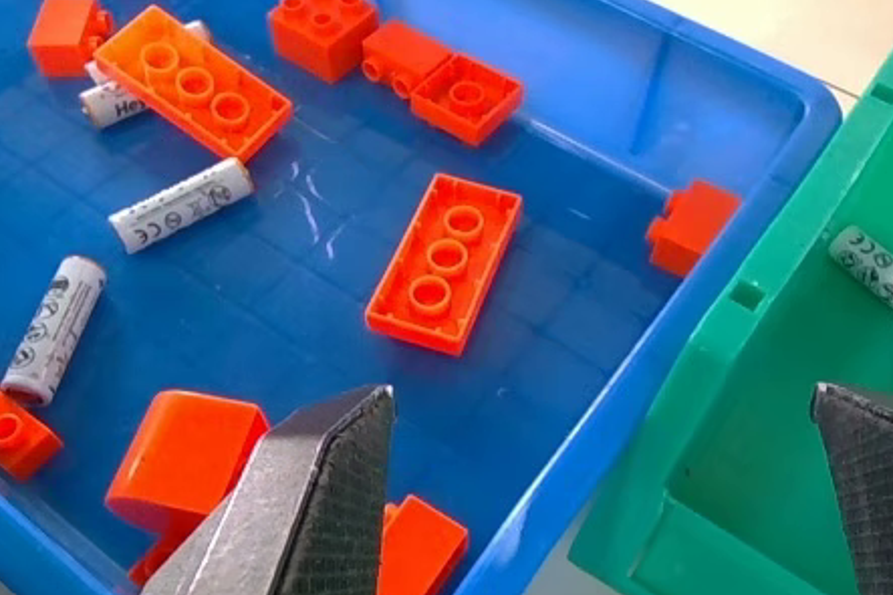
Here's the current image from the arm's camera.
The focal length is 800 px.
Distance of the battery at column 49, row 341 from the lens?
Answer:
8.7 in
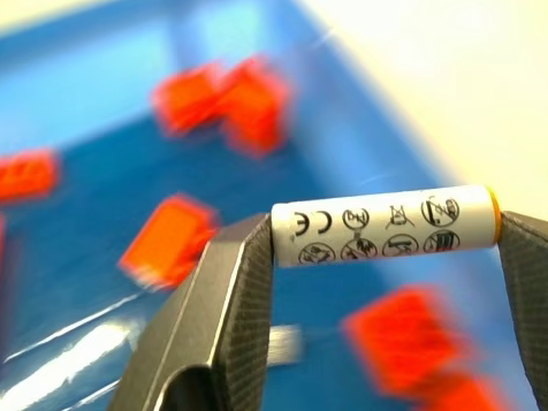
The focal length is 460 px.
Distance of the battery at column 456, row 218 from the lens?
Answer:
3.7 in
